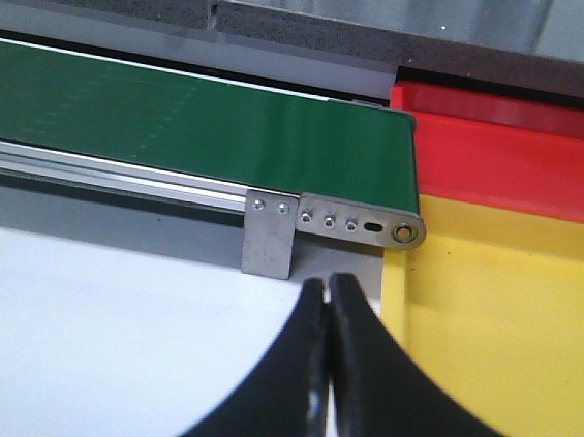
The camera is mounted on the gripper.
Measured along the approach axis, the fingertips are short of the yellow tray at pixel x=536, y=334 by 18.3 centimeters.
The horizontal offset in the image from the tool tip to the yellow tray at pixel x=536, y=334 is 13.5 centimeters right.
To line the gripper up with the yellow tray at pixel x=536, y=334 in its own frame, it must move 14.4 centimeters down.
